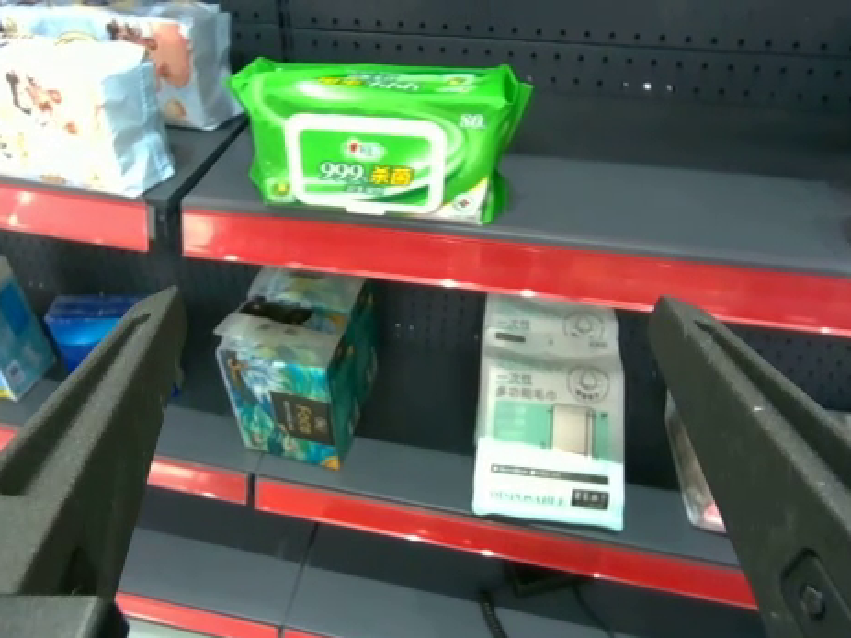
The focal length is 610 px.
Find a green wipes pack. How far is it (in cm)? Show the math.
Location: (383, 136)
Edges: (254, 137), (508, 144)
Span in pixels = sqrt((508 - 254)**2 + (144 - 137)**2) = 254 px
Physical span ~ 17.9 cm
Depth = focal length * physical span / span in pixels = 610 * 17.9 / 254 = 43.0 cm
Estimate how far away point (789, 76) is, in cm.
59.0
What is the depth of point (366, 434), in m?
0.779
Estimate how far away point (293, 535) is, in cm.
102.2
